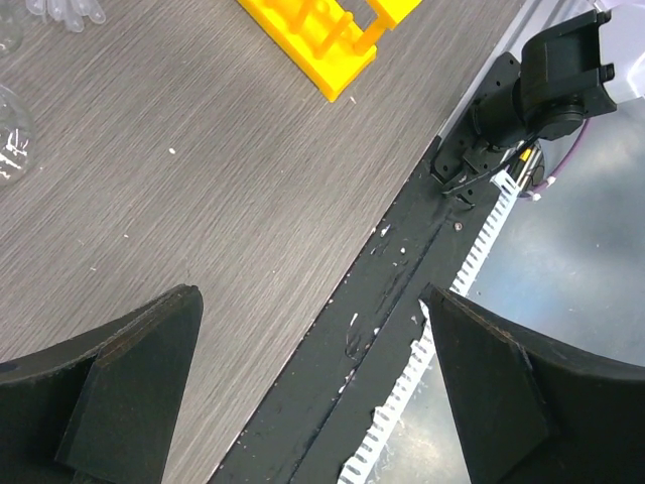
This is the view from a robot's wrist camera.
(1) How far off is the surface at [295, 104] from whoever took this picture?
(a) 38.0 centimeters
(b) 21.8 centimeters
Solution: a
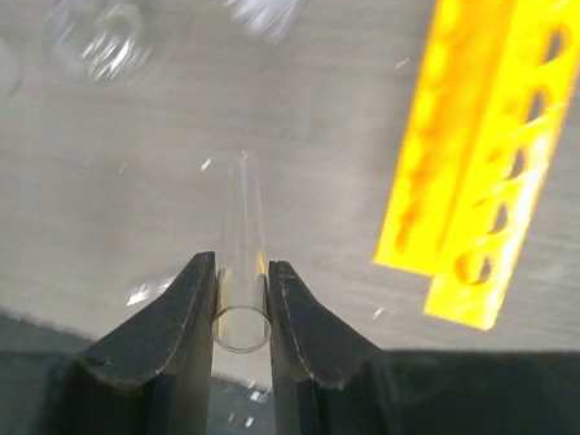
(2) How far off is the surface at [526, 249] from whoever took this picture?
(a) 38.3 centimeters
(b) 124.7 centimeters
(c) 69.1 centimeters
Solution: a
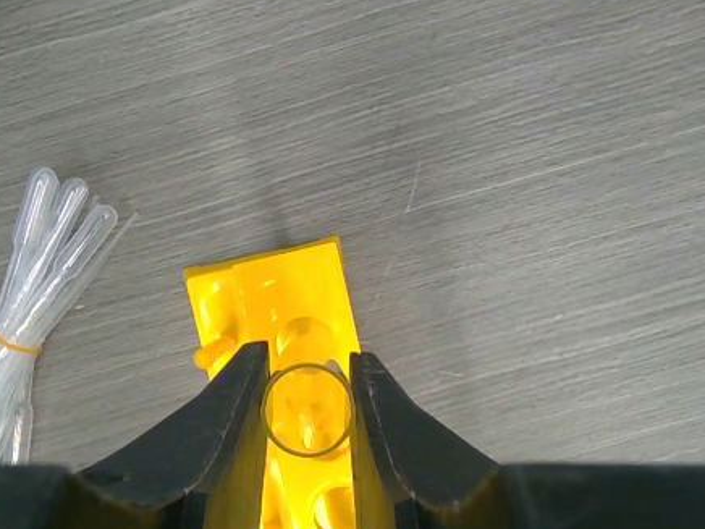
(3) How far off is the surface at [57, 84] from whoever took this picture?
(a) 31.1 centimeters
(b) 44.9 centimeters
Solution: a
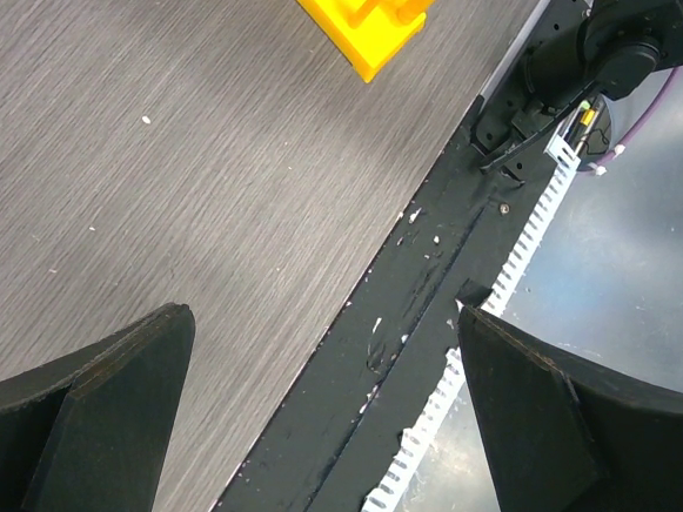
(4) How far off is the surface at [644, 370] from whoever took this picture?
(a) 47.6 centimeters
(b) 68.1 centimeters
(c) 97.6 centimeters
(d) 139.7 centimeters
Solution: a
